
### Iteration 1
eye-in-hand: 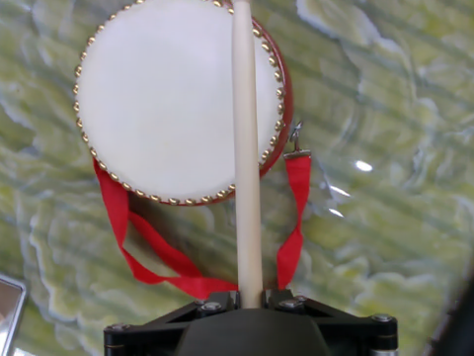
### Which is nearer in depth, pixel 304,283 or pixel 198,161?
Pixel 198,161

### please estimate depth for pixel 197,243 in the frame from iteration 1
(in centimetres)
47.8cm


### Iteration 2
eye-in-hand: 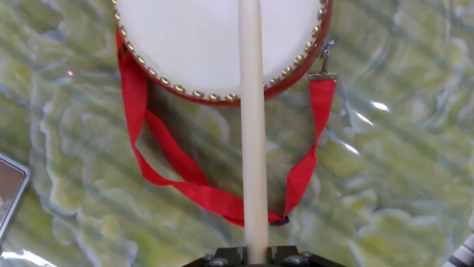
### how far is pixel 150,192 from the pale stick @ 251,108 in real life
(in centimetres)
31.5cm

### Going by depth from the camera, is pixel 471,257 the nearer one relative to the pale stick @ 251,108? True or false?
False

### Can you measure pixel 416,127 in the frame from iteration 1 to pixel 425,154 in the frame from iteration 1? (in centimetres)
2.9cm

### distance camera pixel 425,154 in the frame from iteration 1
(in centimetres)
44.8cm

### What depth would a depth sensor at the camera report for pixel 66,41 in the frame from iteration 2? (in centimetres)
45.6cm

